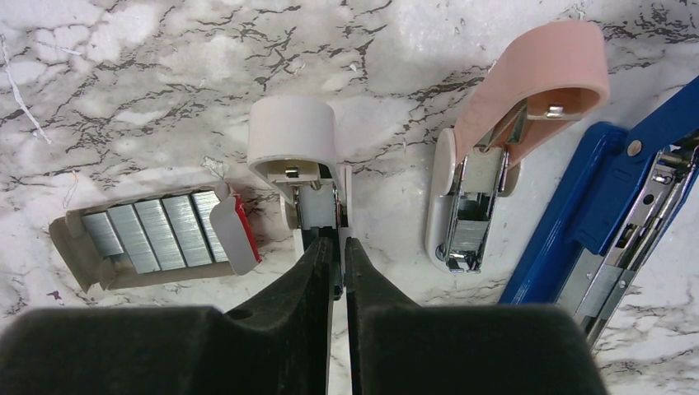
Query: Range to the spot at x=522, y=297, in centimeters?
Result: about 16.7 cm
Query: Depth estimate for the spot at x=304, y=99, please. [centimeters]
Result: about 8.5 cm
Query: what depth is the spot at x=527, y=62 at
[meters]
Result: about 0.080 m
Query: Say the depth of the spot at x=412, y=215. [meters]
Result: about 0.162 m
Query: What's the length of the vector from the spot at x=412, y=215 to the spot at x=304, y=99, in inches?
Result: about 3.6 in
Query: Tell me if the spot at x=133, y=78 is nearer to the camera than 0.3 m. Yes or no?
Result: yes
